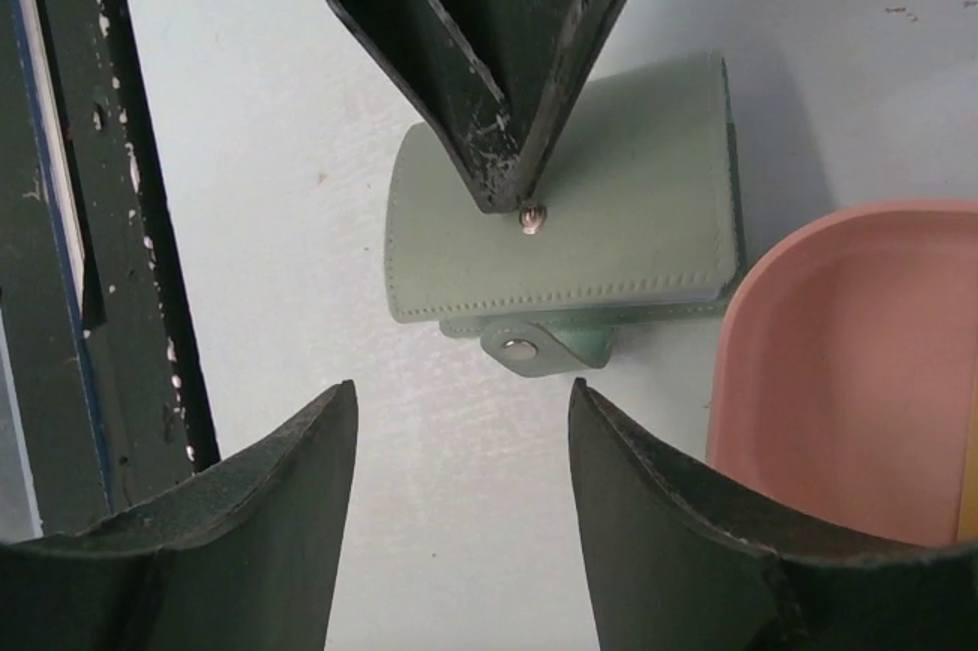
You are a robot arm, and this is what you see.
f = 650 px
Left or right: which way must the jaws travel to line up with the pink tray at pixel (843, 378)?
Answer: right
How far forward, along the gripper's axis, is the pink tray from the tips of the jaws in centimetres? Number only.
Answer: 2
